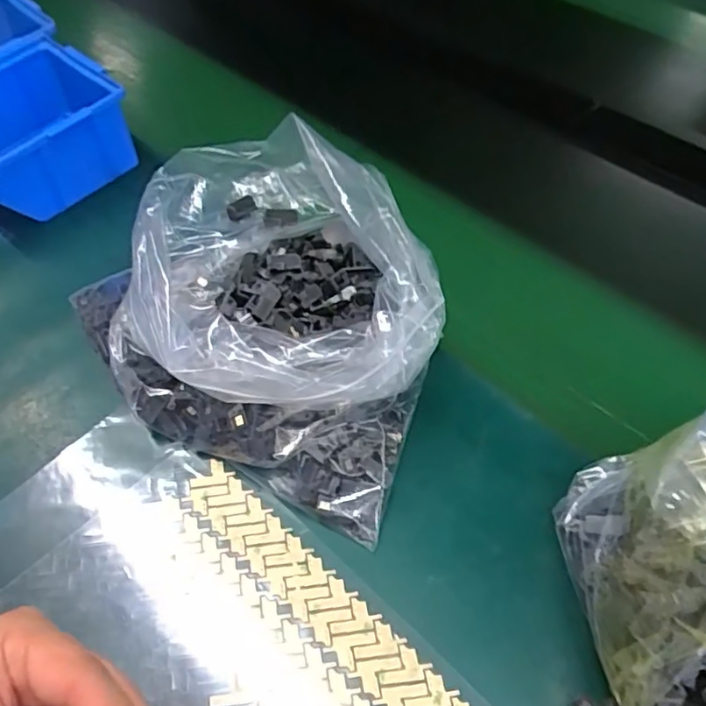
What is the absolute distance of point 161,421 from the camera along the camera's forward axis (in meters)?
0.35

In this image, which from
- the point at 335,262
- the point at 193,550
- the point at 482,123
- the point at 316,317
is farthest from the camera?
the point at 482,123

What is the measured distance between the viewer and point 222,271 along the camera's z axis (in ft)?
1.23

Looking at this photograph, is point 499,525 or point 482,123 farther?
point 482,123

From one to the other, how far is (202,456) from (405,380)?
13.3 cm

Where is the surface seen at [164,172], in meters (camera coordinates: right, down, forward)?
(-0.113, -0.104, 0.358)

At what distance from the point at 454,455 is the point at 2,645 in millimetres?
253

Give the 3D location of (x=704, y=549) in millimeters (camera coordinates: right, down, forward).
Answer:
(142, 82, 249)

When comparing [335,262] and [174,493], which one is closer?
[174,493]

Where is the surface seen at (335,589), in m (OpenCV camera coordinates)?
(-0.010, 0.127, 0.303)

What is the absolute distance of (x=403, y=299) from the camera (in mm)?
319

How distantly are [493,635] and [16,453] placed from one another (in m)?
0.30

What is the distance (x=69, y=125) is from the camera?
0.44 metres

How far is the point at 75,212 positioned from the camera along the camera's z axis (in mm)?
478

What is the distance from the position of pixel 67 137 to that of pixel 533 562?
0.43 metres

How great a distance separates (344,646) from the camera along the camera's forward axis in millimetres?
285

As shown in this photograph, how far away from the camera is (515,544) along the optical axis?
324 millimetres

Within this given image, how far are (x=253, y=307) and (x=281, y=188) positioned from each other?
89mm

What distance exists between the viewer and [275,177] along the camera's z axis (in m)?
0.40

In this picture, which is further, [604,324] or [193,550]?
[604,324]

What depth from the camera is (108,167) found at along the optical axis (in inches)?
19.56

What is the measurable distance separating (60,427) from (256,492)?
0.14 metres

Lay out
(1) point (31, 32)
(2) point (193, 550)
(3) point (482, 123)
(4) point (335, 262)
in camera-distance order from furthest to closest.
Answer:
1. (3) point (482, 123)
2. (1) point (31, 32)
3. (4) point (335, 262)
4. (2) point (193, 550)
